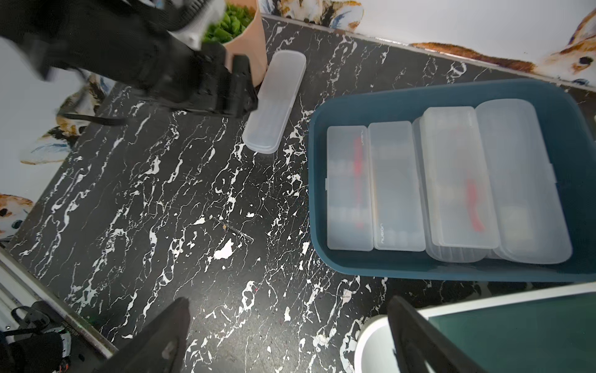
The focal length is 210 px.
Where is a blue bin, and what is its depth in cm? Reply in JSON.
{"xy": [404, 104], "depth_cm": 33.1}
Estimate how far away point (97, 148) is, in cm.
47.2
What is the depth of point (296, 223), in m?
0.36
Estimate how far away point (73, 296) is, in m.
0.39
